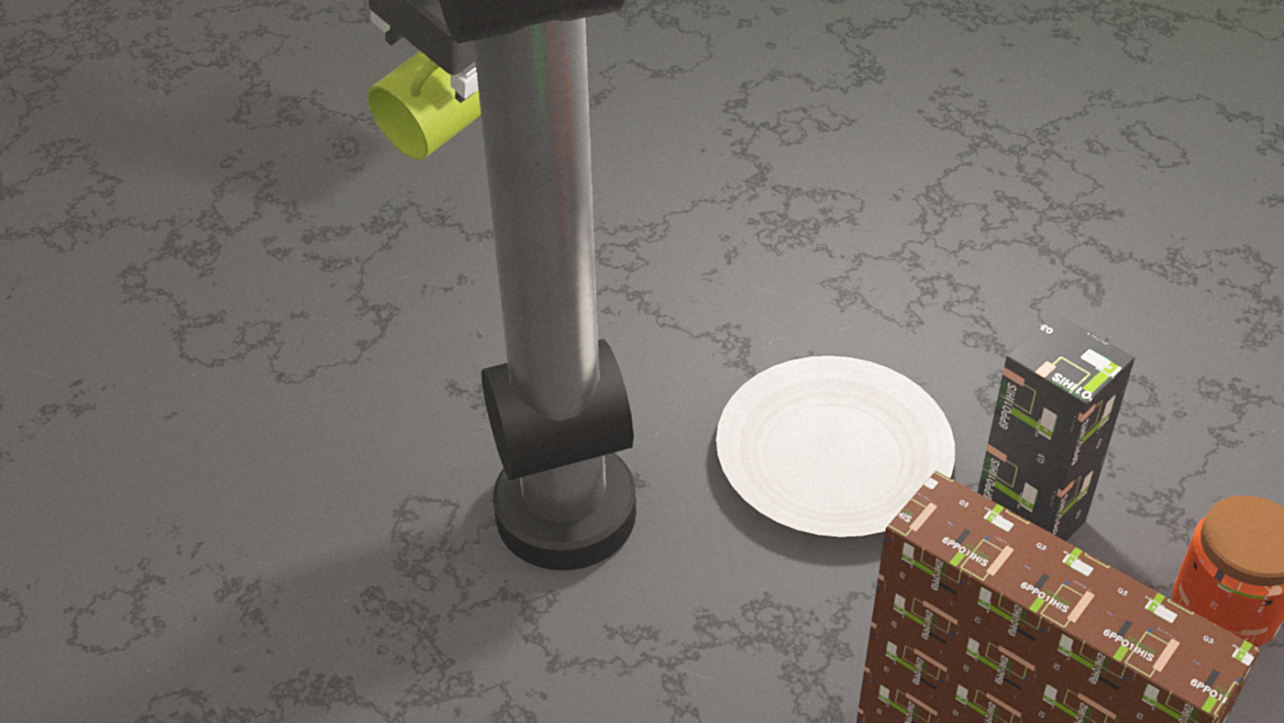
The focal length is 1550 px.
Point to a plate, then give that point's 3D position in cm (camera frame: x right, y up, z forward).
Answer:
(832, 444), at (16.2, -7.1, 132.2)

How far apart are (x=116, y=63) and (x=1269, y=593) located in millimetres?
1308

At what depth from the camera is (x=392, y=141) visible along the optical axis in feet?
4.874

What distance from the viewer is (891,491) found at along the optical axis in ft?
4.212

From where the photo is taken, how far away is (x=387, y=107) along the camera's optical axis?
1.484 metres

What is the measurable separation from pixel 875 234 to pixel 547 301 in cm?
55.7

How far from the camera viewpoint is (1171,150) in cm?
159.1

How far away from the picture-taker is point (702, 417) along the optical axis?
4.435 feet

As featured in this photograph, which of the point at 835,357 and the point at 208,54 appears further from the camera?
the point at 208,54

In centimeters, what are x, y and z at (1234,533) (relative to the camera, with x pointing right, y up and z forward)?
(43.4, -12.6, 113.5)

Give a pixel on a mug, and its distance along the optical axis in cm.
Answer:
(423, 103), 142.1 cm

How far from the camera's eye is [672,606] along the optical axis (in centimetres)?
121.6

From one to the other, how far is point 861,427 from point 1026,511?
0.584 ft

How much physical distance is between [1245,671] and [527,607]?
21.98 inches

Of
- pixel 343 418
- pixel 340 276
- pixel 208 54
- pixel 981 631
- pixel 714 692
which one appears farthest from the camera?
pixel 208 54

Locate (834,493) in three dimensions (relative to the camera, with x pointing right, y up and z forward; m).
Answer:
(0.159, -0.109, 1.286)

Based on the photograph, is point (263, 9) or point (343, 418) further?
point (263, 9)

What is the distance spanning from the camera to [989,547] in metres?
0.914

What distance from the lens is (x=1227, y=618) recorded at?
3.767ft
